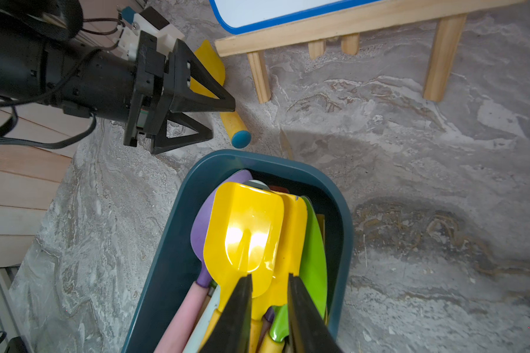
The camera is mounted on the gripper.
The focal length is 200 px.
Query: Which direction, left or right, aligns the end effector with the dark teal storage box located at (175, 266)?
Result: left
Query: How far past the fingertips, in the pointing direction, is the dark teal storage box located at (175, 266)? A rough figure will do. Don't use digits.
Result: three inches
